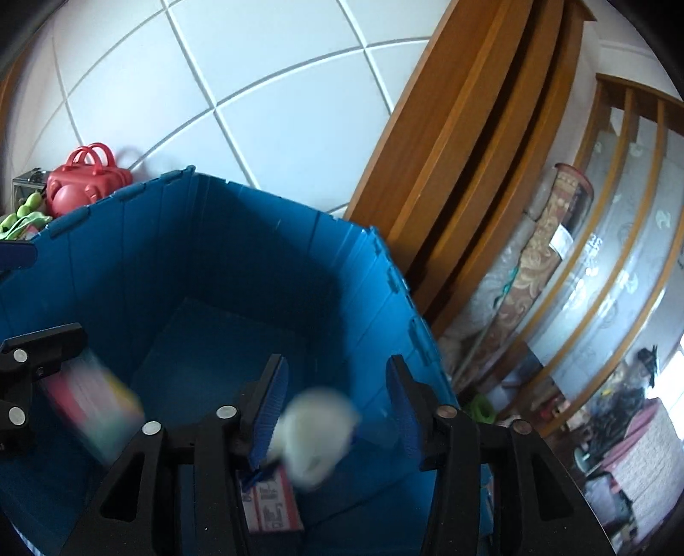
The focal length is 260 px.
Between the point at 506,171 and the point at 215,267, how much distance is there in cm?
78.7

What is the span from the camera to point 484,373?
42.39 inches

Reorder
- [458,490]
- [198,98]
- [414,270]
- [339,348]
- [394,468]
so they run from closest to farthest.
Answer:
1. [458,490]
2. [394,468]
3. [339,348]
4. [198,98]
5. [414,270]

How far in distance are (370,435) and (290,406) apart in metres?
0.241

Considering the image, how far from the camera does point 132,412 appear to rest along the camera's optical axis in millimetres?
267

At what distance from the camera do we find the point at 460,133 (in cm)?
49.9

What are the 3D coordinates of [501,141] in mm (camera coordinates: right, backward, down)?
(436, -516, -402)

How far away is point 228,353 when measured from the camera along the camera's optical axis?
0.487 metres

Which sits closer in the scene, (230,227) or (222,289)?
(230,227)

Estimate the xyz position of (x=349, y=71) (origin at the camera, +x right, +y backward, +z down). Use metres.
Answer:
(0.031, -0.501, -0.566)

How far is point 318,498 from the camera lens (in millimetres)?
255

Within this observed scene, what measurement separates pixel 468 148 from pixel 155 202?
0.673 m

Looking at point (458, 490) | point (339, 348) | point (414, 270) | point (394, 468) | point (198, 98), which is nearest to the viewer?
point (458, 490)

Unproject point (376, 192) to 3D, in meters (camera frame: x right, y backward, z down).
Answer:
(0.096, -0.603, -0.243)

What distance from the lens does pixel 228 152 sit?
57.2cm

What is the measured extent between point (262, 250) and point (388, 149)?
14.61 inches

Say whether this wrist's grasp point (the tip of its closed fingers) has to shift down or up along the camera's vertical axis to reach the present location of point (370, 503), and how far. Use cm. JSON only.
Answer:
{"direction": "down", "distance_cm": 15.8}

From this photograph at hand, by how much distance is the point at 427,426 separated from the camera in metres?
0.072

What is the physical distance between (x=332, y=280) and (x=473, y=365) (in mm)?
761

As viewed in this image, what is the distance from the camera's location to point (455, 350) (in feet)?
3.020

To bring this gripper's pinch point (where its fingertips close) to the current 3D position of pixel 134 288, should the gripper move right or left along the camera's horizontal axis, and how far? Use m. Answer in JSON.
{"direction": "left", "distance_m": 0.311}

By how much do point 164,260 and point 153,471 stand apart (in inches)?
17.89

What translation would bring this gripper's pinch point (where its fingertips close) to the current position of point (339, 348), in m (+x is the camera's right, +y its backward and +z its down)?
(0.002, -0.280, 0.051)

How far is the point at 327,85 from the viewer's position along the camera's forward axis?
0.517m

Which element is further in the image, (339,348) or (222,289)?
(222,289)

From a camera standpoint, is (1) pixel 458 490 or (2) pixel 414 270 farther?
(2) pixel 414 270

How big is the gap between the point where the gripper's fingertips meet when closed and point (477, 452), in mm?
83
